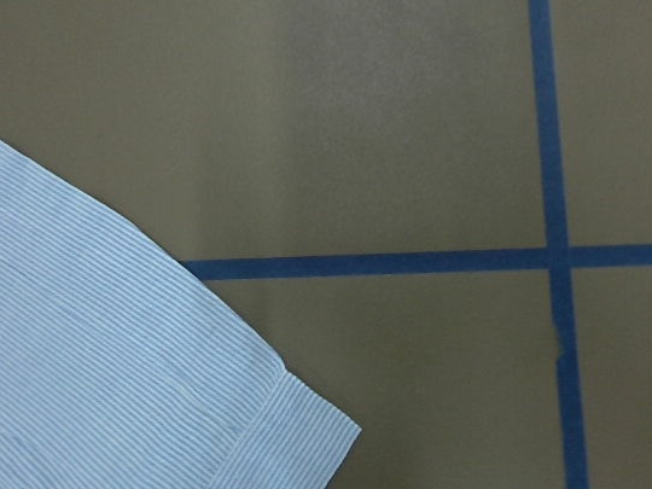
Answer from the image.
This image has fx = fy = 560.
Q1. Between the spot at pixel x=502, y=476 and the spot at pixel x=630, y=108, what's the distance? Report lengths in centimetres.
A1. 17.9cm

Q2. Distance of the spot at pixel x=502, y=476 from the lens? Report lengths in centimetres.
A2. 24.5cm

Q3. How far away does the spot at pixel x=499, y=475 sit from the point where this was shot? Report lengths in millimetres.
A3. 245mm

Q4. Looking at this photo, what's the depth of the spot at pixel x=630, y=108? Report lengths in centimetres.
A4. 26.1cm

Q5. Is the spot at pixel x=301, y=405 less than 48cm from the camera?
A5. Yes

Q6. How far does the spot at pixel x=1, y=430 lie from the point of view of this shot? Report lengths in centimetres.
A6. 27.0cm

